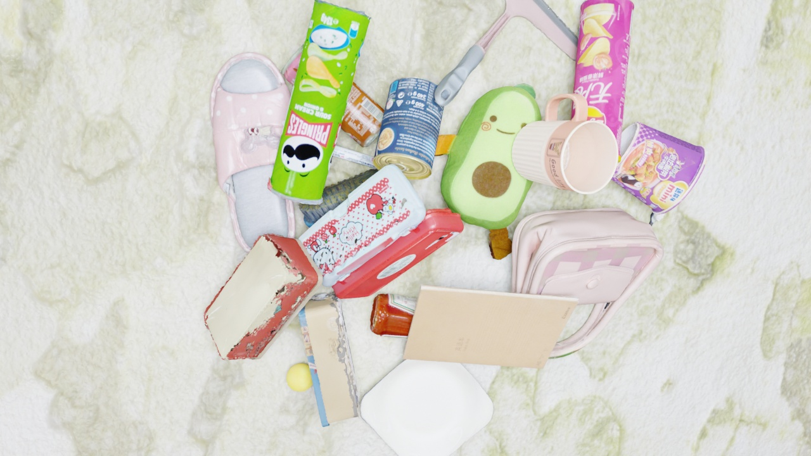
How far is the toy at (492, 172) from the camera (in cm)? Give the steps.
Edges: (519, 84), (495, 259)
Physical span parallel to the image plane ≈ 23.9 cm
Span in pixels = √((519 − 495)² + (259 − 84)²) = 177 px
Focal length ≈ 580 px
Distance from the camera = focal length × physical span ÷ span in pixels = 580 × 23.9 ÷ 177 = 78.3 cm
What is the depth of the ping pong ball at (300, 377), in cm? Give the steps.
Edges: (298, 363), (298, 392)
Physical span parallel to the image plane ≈ 4.2 cm
Span in pixels = 392 − 363 = 29 px
Distance from the camera = focal length × physical span ÷ span in pixels = 580 × 4.2 ÷ 29 = 84.0 cm
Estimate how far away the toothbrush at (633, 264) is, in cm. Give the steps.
Edges: (624, 212), (620, 306)
Physical span parallel to the image plane ≈ 14.2 cm
Span in pixels = √((624 − 620)² + (306 − 212)²) = 94 px
Distance from the camera = focal length × physical span ÷ span in pixels = 580 × 14.2 ÷ 94 = 87.6 cm
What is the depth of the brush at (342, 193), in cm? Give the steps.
Edges: (304, 222), (375, 169)
Physical span parallel to the image plane ≈ 12.2 cm
Span in pixels = √((375 − 304)² + (222 − 169)²) = 89 px
Distance from the camera = focal length × physical span ÷ span in pixels = 580 × 12.2 ÷ 89 = 79.5 cm
